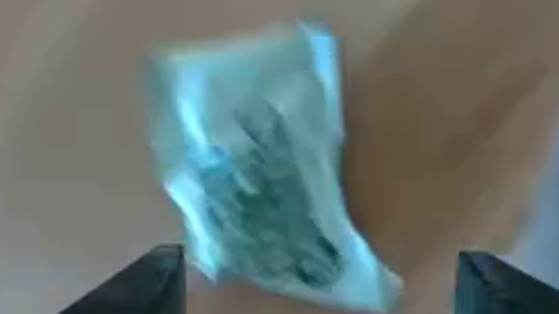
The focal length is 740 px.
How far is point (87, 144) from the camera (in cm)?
12.9
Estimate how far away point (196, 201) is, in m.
0.13
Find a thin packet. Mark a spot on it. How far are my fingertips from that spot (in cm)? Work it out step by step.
Where the fingertips would meet: pixel (332, 290), depth ≈ 11.0 cm
Thin packet: pixel (246, 119), depth ≈ 12.7 cm
Ahead = object depth − fingertip depth = 12.7 − 11.0 = 1.7 cm
Right of the fingertips ≈ -1.3 cm
Down from the fingertips ≈ -2.6 cm
Total distance = √(ahead² + right² + down²) = √(1.7² + (-1.3)² + (-2.6)²) = 3.4 cm
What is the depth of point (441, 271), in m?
0.14
